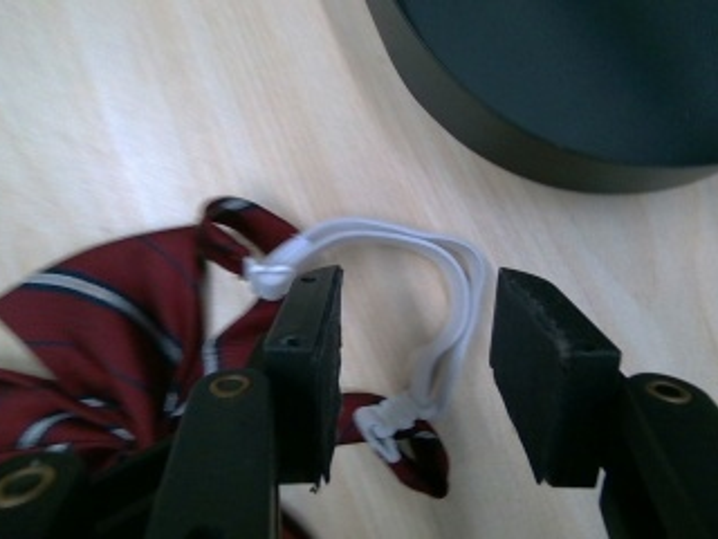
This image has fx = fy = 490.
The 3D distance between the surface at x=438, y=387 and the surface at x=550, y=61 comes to 10.5 cm.
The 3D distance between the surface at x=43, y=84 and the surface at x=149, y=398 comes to 10.3 cm.
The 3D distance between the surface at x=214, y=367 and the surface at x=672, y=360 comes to 13.3 cm.
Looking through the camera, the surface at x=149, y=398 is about 12.9 cm away.
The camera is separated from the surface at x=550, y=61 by 14.8 cm.
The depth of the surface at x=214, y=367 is 13.4 cm.
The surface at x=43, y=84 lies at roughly 15.2 cm from the camera.
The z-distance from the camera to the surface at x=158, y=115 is 15.0 cm.
